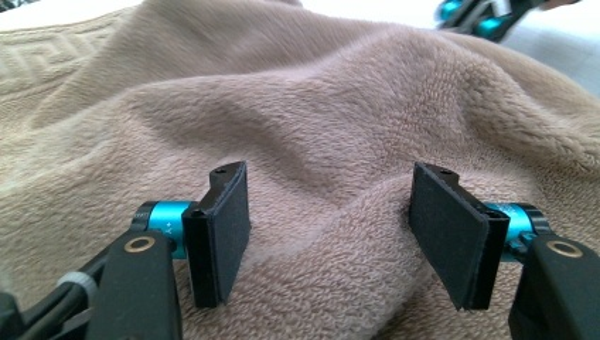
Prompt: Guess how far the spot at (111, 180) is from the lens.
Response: 12.5 cm

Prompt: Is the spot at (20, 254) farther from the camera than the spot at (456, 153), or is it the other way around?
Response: The spot at (456, 153)

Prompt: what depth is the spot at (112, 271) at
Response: 6.0 cm

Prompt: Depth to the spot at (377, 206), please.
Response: 11.3 cm

